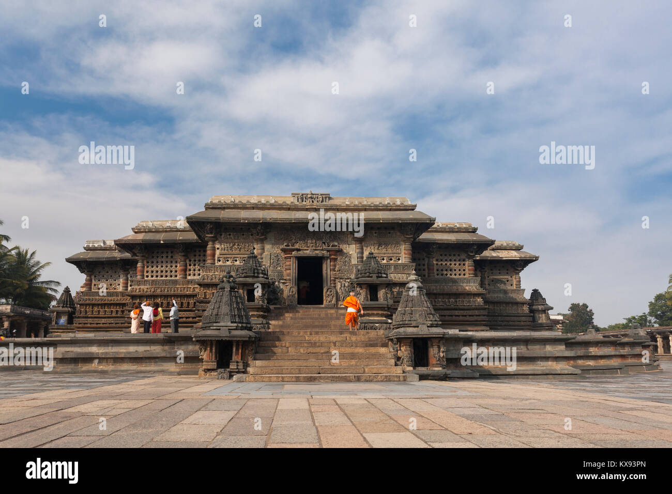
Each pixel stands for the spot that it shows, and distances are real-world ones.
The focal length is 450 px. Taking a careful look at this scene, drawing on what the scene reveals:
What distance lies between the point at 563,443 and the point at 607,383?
10761 millimetres

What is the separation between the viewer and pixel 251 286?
1722 cm

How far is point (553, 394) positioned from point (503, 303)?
680 inches

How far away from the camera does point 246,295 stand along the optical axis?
17203 mm

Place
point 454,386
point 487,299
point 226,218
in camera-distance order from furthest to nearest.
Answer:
point 487,299, point 226,218, point 454,386

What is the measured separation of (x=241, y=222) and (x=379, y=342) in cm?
957

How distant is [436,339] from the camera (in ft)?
39.9

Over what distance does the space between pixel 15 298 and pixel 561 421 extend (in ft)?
157

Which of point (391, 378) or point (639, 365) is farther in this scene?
point (639, 365)

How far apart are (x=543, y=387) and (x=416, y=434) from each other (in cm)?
725

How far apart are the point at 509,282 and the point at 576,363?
984 cm

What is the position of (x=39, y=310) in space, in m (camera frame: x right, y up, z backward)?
(-26.84, -5.72, -40.28)

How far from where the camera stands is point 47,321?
133 ft

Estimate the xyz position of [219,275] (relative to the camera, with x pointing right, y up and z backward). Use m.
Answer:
(-5.37, -1.30, -20.61)

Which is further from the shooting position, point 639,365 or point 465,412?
point 639,365

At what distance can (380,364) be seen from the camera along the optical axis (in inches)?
486

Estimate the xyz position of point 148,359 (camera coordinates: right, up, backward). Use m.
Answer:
(-6.11, -3.67, -14.50)

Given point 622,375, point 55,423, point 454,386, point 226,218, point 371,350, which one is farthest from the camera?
point 226,218

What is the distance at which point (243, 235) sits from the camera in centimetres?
2125

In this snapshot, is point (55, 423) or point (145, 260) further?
point (145, 260)

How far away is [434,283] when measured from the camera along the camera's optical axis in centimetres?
2309

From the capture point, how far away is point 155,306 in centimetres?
2173

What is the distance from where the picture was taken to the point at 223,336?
468 inches
